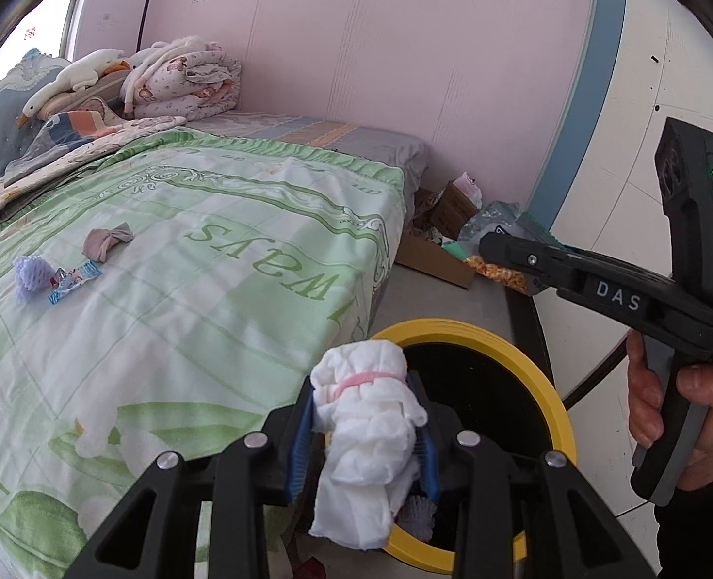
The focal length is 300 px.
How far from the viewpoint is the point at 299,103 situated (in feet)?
4.786

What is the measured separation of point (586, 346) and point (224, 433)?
909 mm

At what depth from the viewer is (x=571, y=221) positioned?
36.42 inches

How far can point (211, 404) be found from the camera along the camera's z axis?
20.3 cm

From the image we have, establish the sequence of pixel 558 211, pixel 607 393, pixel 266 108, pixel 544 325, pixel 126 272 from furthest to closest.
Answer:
1. pixel 266 108
2. pixel 558 211
3. pixel 544 325
4. pixel 607 393
5. pixel 126 272

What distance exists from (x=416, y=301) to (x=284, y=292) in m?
0.981

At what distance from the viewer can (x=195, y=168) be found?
1.927 feet

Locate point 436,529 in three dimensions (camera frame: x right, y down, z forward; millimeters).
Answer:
(118, 348, 320)

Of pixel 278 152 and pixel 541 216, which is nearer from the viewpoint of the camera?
pixel 278 152

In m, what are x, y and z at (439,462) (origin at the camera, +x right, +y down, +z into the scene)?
(0.022, 0.045, 0.067)

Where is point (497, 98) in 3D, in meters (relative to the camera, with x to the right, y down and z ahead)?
(0.698, -0.978, 1.155)

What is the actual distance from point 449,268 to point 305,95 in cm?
125.0

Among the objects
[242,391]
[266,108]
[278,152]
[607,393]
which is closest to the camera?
[242,391]

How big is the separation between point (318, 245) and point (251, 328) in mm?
180

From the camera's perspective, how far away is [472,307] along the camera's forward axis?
4.249 ft

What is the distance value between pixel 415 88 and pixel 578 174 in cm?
89.3

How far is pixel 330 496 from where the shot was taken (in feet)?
0.238

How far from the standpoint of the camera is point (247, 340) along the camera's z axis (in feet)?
0.849

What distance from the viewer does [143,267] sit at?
0.293m

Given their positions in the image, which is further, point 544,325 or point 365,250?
point 544,325

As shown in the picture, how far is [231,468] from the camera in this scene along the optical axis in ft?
0.198

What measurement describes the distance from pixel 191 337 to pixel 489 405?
363mm

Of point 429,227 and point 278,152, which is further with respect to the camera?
point 429,227
